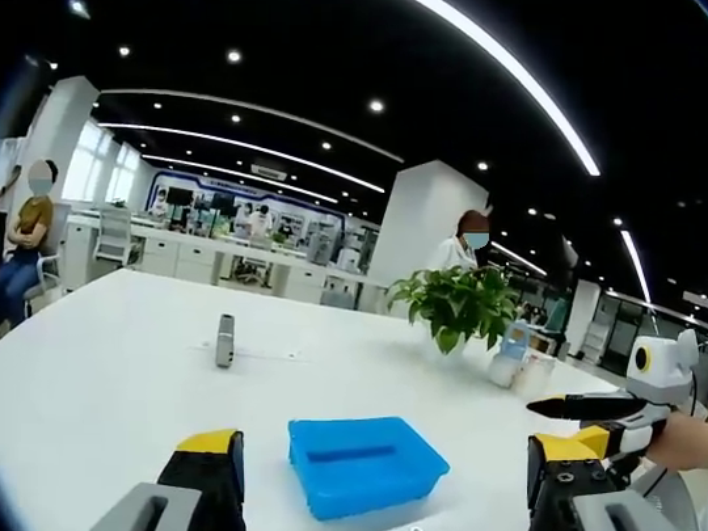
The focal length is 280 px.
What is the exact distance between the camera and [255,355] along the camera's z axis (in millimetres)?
539

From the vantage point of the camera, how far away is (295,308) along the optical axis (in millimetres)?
1020

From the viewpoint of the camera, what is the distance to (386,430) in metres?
0.333

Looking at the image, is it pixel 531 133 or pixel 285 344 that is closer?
pixel 285 344

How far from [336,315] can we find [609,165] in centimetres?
268.6

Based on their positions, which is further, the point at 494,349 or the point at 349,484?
the point at 494,349

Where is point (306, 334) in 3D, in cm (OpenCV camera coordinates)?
(-13.9, 19.5, 76.6)

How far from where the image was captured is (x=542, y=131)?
1910 millimetres

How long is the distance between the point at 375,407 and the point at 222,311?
54.2 cm

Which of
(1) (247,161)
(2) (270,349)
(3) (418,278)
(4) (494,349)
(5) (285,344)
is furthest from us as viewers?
(1) (247,161)

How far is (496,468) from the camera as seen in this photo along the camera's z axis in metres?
0.303

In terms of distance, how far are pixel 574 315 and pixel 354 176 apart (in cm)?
514.0

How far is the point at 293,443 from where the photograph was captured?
24.7 centimetres

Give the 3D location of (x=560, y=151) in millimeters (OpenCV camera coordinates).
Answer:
(1937, -1217, 1994)

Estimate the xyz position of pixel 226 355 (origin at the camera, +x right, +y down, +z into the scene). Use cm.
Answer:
(-23.7, 15.4, 44.7)

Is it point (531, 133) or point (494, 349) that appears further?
point (531, 133)

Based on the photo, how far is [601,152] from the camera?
5.039ft

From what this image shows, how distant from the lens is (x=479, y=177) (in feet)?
10.877

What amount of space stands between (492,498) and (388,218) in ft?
11.944

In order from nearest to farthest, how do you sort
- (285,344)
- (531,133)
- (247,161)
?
(285,344), (531,133), (247,161)

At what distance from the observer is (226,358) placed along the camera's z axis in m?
0.447

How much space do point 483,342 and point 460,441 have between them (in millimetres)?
998

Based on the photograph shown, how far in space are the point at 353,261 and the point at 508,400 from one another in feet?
9.693
